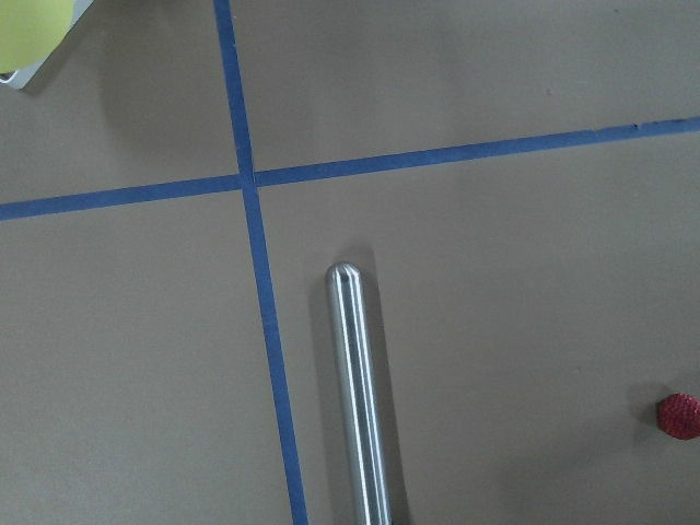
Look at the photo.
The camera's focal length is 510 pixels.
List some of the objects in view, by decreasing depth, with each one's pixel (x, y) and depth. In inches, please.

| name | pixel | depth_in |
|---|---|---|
| silver metal rod | [368, 474] | 13.2 |
| white box | [18, 79] | 11.8 |
| yellow-green round object | [30, 30] | 9.1 |

